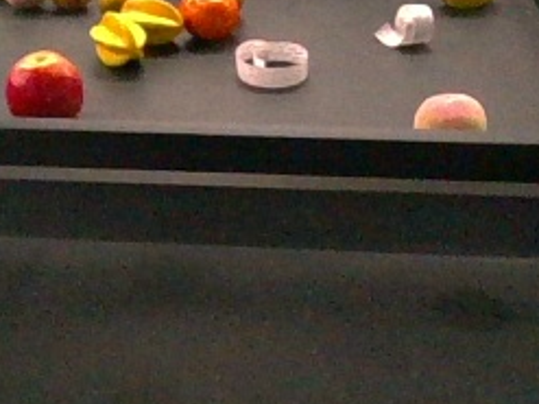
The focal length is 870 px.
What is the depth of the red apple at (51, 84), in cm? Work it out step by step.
Physical span ≈ 9.0 cm
Edge pixels: (7, 84), (81, 84)
Span in the image = 81 − 7 = 74 px
Distance from the camera = focal length × physical span / span in the image = 870 × 9.0 / 74 = 105.8 cm
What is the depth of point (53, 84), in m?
1.063
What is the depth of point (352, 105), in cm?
110.3
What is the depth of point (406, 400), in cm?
66.5
